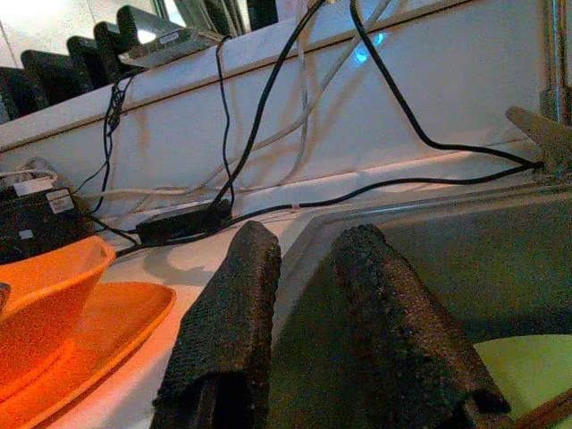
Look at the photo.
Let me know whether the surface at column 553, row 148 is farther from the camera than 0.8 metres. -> no
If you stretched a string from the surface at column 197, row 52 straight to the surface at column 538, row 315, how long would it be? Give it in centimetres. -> 49.4
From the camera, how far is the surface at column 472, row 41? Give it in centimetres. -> 38.6
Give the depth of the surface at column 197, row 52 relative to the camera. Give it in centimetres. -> 46.6
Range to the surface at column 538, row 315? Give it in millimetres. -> 353
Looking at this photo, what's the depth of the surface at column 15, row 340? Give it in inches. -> 7.0
